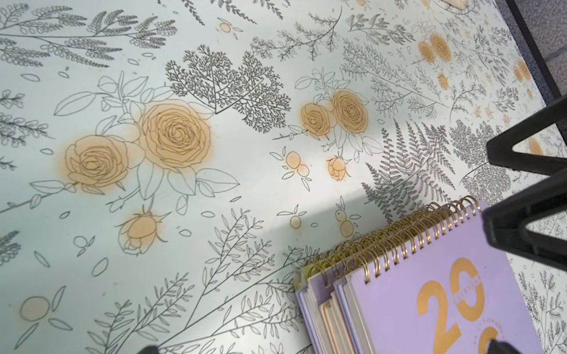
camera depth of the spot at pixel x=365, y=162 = 27.2 cm
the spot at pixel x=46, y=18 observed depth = 18.9 cm
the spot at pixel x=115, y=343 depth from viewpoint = 15.9 cm
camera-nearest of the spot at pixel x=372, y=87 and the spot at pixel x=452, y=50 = the spot at pixel x=372, y=87
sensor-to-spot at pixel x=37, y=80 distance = 17.8 cm
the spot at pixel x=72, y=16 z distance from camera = 19.5 cm
